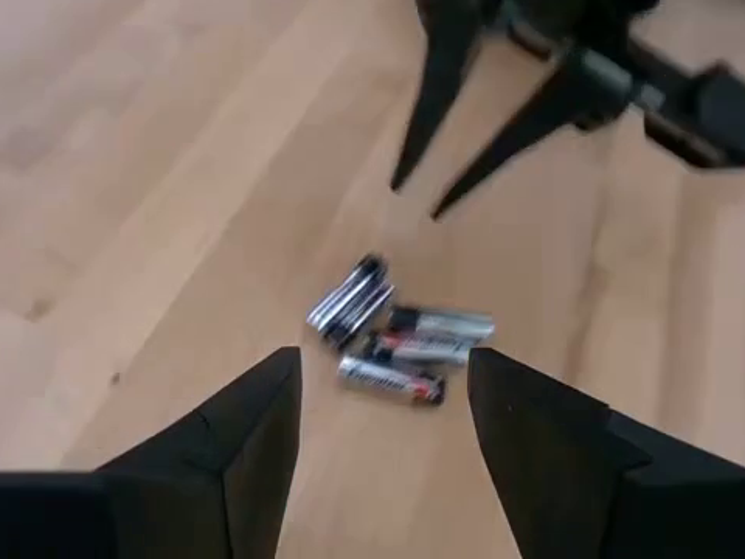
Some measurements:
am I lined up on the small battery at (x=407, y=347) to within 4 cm no
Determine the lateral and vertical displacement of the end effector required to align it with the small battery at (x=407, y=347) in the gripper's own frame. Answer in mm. 18 mm right, 53 mm down
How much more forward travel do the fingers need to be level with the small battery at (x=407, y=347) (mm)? 117 mm
